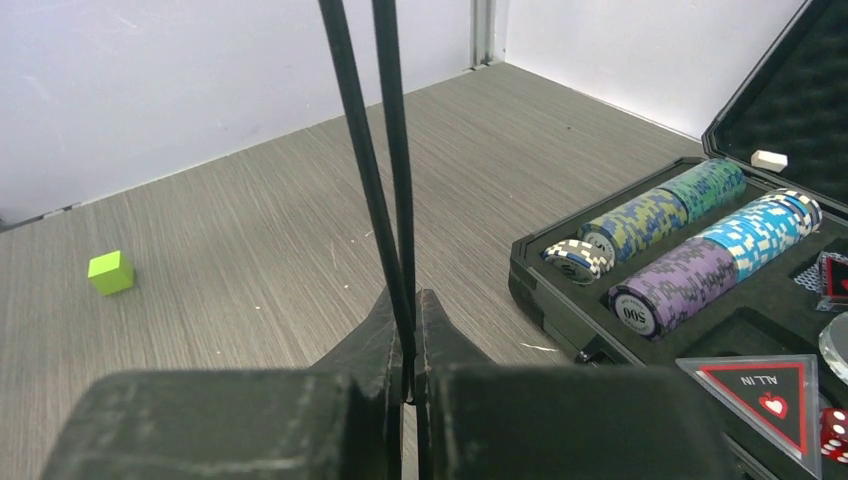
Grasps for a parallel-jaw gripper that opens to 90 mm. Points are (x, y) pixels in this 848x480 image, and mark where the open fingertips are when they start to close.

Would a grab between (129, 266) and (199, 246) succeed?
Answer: No

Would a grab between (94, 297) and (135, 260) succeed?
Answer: Yes

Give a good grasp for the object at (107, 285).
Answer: [[88, 288], [145, 268]]

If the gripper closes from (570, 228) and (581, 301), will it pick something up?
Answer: Yes

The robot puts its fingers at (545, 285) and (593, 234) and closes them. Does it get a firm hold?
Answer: No

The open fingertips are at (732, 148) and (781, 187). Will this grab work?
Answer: Yes

